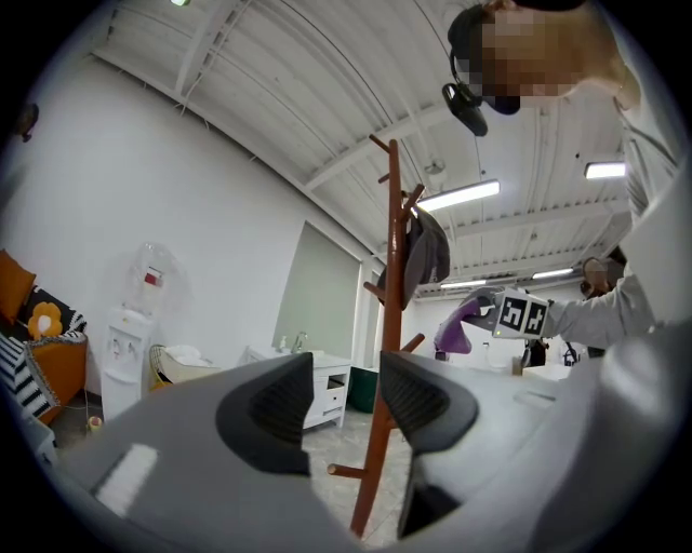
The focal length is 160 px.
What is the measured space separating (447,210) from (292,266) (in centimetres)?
203.9

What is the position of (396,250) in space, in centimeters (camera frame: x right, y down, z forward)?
(9.7, -5.0, 32.0)

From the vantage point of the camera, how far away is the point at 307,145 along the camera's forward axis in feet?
4.84

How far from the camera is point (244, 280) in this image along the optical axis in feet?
4.49

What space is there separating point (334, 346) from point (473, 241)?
2.96 metres

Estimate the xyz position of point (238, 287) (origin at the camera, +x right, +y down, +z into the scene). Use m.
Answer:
(-0.995, 0.120, 1.311)

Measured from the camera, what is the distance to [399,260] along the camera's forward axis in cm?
30.8

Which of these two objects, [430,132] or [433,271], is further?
[430,132]

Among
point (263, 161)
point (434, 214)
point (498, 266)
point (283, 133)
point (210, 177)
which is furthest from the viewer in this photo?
point (498, 266)

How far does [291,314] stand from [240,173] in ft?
5.42

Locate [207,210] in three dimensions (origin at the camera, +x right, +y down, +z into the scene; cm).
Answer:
(-126.2, -58.1, 112.9)

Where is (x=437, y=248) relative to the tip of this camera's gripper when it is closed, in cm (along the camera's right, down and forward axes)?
(16.9, -10.5, 18.7)

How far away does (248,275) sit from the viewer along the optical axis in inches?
55.11

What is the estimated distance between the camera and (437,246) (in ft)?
0.97

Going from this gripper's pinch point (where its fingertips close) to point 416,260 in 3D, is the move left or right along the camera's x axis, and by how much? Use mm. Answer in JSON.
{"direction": "right", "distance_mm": 112}

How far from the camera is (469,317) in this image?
12.51 inches

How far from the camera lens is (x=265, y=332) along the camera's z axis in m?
1.45

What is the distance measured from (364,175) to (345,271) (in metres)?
1.44

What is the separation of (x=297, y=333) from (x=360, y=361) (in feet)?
4.33

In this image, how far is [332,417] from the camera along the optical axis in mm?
1319

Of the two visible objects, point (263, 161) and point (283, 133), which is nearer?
point (283, 133)

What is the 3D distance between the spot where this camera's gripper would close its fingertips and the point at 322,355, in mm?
1928

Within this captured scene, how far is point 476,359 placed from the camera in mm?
3483

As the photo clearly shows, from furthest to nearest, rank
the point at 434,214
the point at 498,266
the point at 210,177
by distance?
the point at 498,266 → the point at 434,214 → the point at 210,177

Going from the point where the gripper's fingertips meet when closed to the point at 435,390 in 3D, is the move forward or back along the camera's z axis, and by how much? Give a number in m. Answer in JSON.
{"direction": "back", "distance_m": 0.055}

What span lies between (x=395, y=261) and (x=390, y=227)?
0.09m

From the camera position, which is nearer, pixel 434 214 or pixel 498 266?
pixel 434 214
